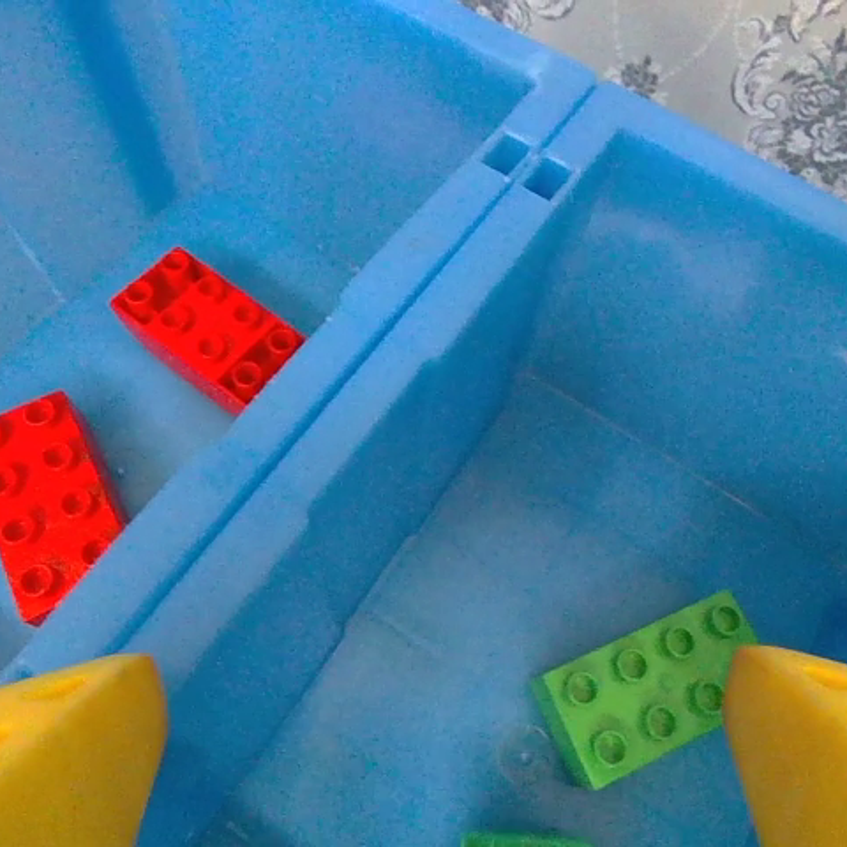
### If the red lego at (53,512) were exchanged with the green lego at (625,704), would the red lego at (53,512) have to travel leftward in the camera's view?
no

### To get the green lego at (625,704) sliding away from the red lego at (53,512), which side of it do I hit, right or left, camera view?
left

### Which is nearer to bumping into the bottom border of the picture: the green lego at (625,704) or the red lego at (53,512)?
the green lego

